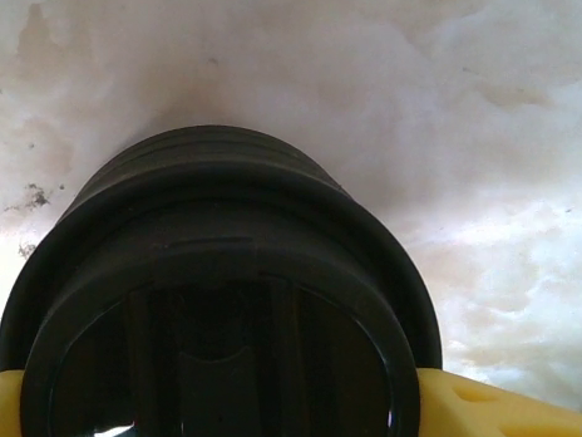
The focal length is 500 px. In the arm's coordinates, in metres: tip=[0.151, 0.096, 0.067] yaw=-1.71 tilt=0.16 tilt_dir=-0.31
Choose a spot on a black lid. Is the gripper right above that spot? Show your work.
Black lid: at (220, 329)
Going straight down, the gripper lands at: (221, 396)
Offset right in the picture ≈ -0.001 m
Offset up in the picture ≈ 0.019 m
Picture right, in the arm's axes = (cos(yaw), sin(yaw)) = (cos(-1.71), sin(-1.71)) = (-0.139, -0.990)
Picture up, in the arm's axes = (-sin(yaw), cos(yaw)) = (0.990, -0.139)
Move = offset right × picture right + offset up × picture up = -0.001 × (-0.139, -0.990) + 0.019 × (0.990, -0.139) = (0.019, -0.002) m
Goal = tip + move = (0.151, 0.096) + (0.019, -0.002) = (0.170, 0.094) m
Distance to move = √(0.019² + (-0.002)²) = 0.019 m
Lined up (within 0.02 m)? 0.019 < 0.02, so yes
